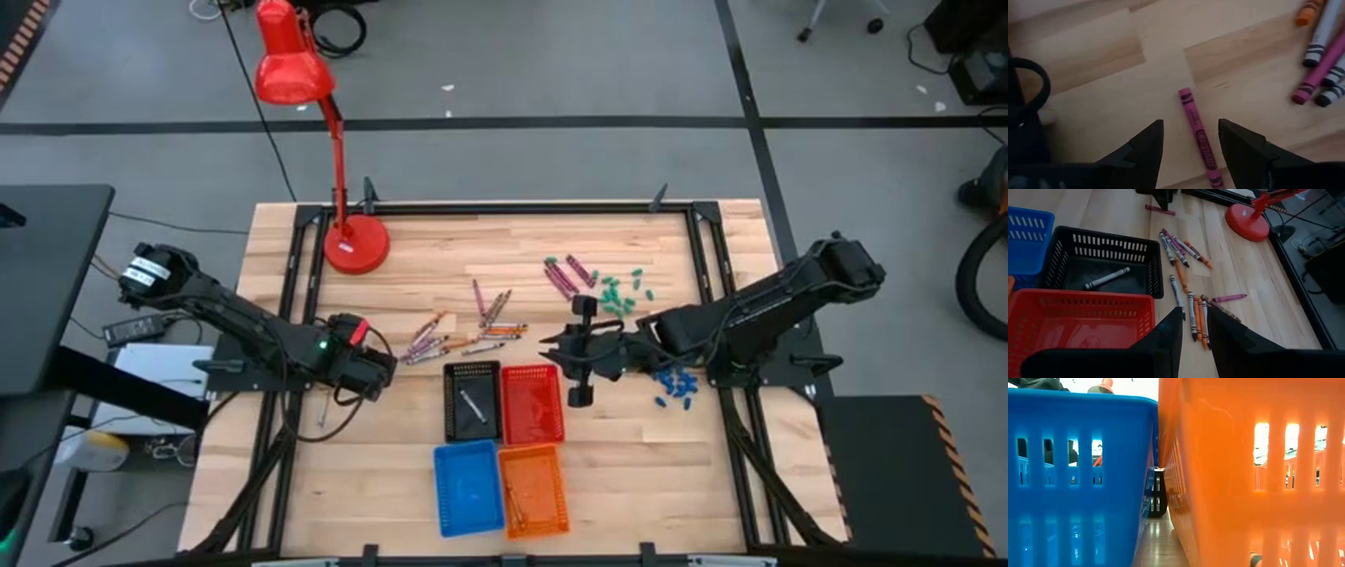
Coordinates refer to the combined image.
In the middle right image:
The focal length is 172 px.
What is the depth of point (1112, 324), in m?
0.25
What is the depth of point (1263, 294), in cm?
40.2
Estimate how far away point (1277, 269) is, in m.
0.47
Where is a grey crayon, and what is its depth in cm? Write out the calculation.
Location: (1107, 278)
Edges: (1082, 289), (1131, 269)
Size in pixels = sqrt((1131 - 1082)**2 + (289 - 269)**2) = 53 px
Real size ~ 8.3 cm
Distance = focal length * real size / size in pixels = 172 * 8.3 / 53 = 26.9 cm
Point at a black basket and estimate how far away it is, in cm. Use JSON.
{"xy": [1103, 265], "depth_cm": 29.7}
